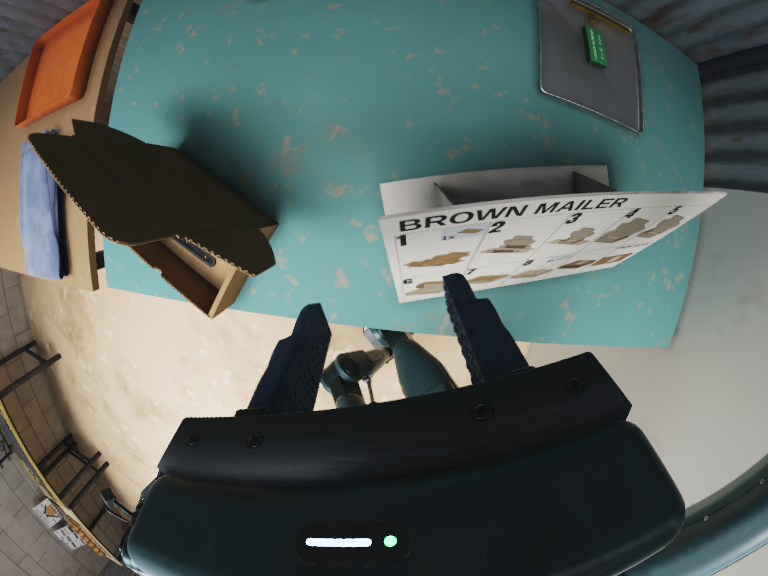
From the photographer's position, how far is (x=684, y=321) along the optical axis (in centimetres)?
50.0

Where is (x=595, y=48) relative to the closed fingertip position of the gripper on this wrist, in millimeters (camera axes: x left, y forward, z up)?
(-392, 193, 453)

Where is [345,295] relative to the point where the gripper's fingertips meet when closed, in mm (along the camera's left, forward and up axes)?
(64, 351, -3)

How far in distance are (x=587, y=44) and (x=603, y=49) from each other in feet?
0.121

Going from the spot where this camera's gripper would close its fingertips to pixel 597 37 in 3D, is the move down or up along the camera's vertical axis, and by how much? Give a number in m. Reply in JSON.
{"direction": "up", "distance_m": 0.483}

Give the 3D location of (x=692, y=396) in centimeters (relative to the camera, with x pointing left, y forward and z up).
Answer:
(-73.3, 42.8, -25.8)

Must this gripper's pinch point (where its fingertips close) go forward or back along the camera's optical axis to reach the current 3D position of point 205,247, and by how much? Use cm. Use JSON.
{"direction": "forward", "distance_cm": 9.5}

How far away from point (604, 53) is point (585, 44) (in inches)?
1.60

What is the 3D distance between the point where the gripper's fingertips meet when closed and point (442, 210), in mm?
93

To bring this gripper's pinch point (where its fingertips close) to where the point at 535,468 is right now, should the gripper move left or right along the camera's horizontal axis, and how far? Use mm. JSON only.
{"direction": "right", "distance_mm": 25}

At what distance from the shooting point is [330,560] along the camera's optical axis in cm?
3.3

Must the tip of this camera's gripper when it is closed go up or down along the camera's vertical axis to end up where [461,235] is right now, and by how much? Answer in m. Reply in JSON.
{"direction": "up", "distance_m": 0.054}

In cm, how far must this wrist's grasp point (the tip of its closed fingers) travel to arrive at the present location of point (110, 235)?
20.4

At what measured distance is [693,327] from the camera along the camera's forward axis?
0.467 metres

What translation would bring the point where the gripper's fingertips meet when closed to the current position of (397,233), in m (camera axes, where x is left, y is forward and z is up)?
(-0.010, 0.083, 0.052)

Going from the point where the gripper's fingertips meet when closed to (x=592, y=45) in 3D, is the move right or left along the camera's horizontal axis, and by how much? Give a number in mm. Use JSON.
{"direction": "right", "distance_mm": 386}

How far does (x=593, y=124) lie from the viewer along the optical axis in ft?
1.341

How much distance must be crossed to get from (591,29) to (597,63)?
3.09 inches

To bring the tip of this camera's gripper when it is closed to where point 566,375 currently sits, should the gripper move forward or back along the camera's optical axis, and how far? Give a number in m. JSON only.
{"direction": "back", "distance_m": 0.096}

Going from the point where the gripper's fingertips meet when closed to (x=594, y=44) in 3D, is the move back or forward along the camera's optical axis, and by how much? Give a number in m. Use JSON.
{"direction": "forward", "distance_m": 0.191}
